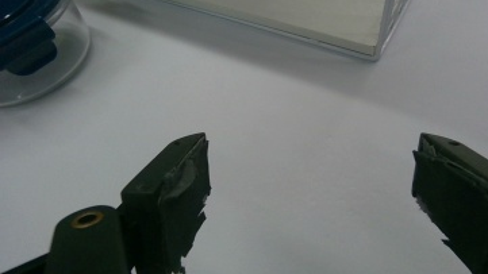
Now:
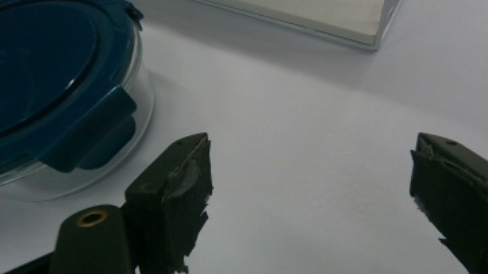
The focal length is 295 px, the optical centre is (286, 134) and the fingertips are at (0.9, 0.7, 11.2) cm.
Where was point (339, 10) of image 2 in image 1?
[342, 22]
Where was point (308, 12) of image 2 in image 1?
[312, 24]
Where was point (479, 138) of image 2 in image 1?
[478, 144]
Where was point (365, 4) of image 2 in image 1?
[367, 17]
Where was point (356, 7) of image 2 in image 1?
[358, 20]
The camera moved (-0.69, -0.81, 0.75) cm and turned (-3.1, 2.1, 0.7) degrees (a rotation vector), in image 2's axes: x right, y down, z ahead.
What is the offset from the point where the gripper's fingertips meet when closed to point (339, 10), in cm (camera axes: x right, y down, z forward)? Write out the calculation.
Match in image 1: (342, 22)
Lens distortion: small
With the camera's turn undone = (342, 22) rotated by (3.1, -2.1, -0.7) degrees = (331, 3)
Shift in x = 331 - 339 = -8 px, too small to triangulate
Depth ≈ 25.1 cm
Right of the camera ≈ 4.6 cm
Down from the camera ≈ -10.7 cm
From the fingertips = (right, down, depth) - fingertips = (4.6, -10.7, 25.1) - (0.9, 0.7, 11.2) = (3.7, -11.4, 13.9) cm
Between the fingers? no
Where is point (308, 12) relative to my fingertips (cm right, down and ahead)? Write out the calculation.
Match in image 1: (312, 24)
Lens distortion: small
With the camera's turn undone = (312, 24) rotated by (3.1, -2.1, -0.7) degrees = (300, 5)
Shift in x = 300 - 308 = -8 px, too small to triangulate
Depth ≈ 25.2 cm
Right of the camera = (x - centre x) * depth / focal length = (308 - 286) * 25.2 / 295 = 1.9 cm
Down from the camera = (y - centre y) * depth / focal length = (12 - 134) * 25.2 / 295 = -10.4 cm
From the fingertips = (right, down, depth) - fingertips = (1.9, -10.4, 25.2) - (0.9, 0.7, 11.2) = (1.0, -11.1, 14.0) cm
Between the fingers? no
